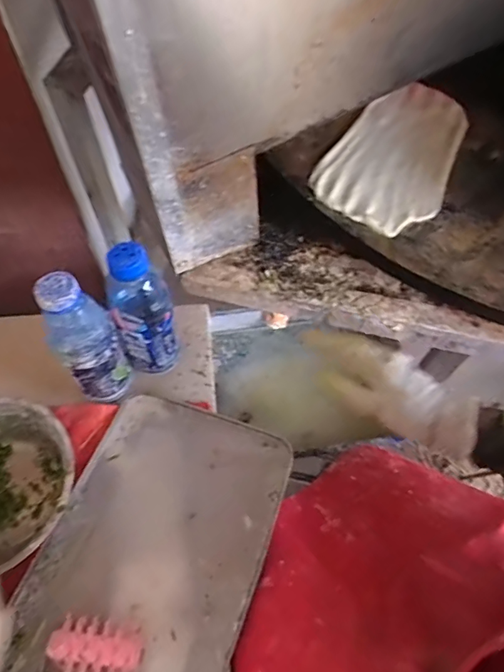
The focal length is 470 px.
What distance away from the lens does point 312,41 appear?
0.41 metres

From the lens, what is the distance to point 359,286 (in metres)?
0.63

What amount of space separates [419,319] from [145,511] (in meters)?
0.42

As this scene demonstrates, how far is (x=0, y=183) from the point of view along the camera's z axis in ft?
3.84

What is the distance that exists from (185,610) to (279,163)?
536 millimetres

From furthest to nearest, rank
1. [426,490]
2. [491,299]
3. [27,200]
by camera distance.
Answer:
[27,200] → [426,490] → [491,299]

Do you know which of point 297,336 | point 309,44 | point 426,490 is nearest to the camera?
point 309,44

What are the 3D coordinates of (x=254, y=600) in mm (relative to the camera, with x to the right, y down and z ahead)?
(3, 286, 512)

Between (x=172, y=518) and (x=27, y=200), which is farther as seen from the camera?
(x=27, y=200)

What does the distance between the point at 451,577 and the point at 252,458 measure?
249 mm

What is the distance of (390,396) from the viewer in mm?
434

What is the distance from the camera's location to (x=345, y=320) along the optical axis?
25.20 inches

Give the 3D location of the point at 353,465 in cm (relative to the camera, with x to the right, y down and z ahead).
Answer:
(14.5, 18.6, 67.9)

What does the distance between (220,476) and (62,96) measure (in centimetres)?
72.3

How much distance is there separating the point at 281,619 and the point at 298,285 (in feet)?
1.26

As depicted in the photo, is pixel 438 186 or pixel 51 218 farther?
pixel 51 218

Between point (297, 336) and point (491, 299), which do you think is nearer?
point (491, 299)

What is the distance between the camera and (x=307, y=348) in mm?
1035

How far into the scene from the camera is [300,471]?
1.14 meters

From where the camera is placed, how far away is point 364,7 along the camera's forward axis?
401mm

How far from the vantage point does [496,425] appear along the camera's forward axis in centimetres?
40.4

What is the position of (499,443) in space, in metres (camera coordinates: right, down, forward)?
(0.211, 0.092, 0.405)

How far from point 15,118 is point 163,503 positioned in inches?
37.62
